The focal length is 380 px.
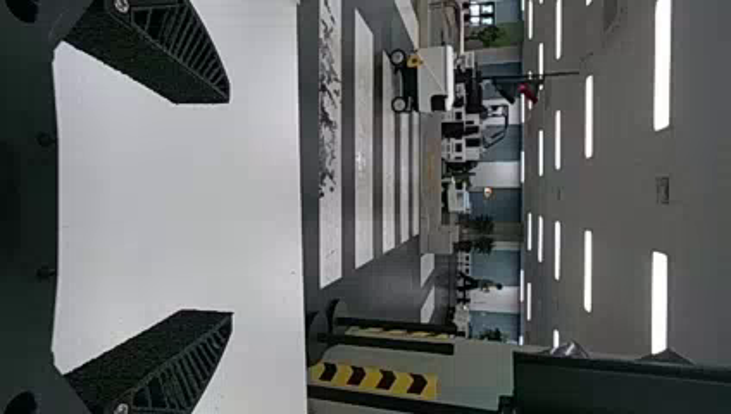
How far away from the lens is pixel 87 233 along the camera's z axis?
0.286 m

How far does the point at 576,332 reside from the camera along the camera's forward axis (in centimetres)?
640.7

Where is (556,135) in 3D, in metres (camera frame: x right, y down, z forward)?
(3.978, -1.509, 8.033)

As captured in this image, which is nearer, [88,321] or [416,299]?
[88,321]

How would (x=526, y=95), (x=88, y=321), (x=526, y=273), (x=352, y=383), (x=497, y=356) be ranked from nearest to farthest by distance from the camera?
(x=88, y=321) → (x=352, y=383) → (x=497, y=356) → (x=526, y=95) → (x=526, y=273)

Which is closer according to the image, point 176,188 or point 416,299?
point 176,188

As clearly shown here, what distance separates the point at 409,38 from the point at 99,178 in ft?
19.244

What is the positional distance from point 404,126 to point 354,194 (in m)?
2.300

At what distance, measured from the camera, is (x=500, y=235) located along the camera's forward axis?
12.925 m

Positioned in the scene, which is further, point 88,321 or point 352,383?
point 352,383

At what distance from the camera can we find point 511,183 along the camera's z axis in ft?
41.509

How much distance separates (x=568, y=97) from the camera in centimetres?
713.1

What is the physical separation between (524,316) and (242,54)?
13294mm

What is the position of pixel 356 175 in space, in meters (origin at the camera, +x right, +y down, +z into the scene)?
(-0.132, -0.261, 3.235)

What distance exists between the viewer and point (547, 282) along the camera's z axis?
29.502ft

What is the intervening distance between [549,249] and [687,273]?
6.293m

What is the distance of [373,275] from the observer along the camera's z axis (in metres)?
3.760

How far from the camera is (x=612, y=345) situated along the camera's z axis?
469.9cm

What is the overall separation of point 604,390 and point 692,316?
2.390 meters

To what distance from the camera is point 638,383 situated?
1325 millimetres

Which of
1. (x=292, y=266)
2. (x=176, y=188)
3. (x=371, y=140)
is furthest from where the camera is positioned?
(x=371, y=140)

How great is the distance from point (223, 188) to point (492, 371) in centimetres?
241.8

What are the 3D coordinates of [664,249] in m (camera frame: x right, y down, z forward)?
(2.712, 0.406, 3.432)
